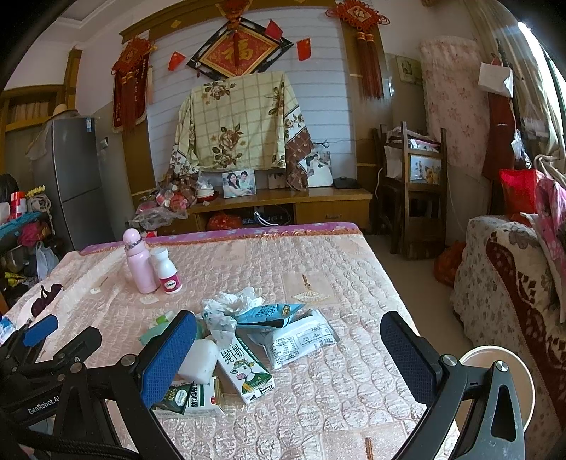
Let me know the depth of the spot at column 185, row 366. (in inches)
9.2 in
Let me check the distance from the spot at column 399, row 158 to the spot at column 162, row 187. (in inches)
70.8 in
Need the closer of the spot at column 319, row 280 and the spot at column 318, row 326 to the camera.
the spot at column 318, row 326
